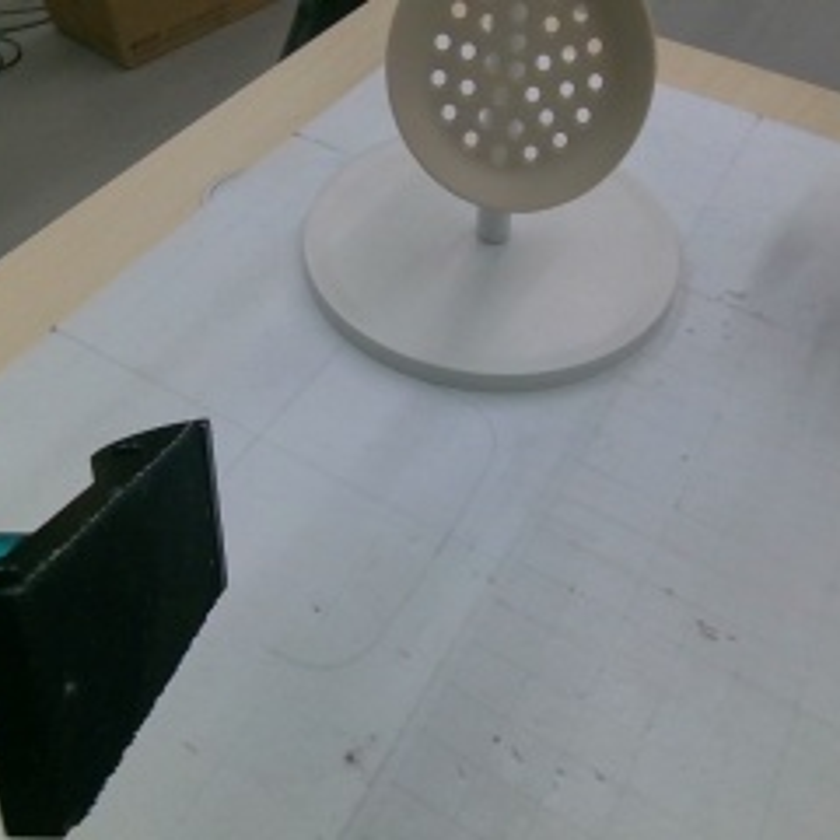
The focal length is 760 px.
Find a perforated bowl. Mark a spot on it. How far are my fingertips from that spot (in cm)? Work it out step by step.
Where the fingertips would meet: at (534, 470), depth ≈ 11.4 cm
Perforated bowl: at (516, 75), depth ≈ 33.7 cm
Ahead = object depth - fingertip depth = 33.7 - 11.4 = 22.3 cm
Right of the fingertips ≈ 1.1 cm
Down from the fingertips ≈ -16.1 cm
Total distance = sqrt(ahead^2 + right^2 + down^2) = sqrt(22.3^2 + 1.1^2 + (-16.1)^2) = 27.5 cm
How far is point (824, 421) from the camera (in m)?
0.371
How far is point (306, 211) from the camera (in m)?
0.442
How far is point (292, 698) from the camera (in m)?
0.279
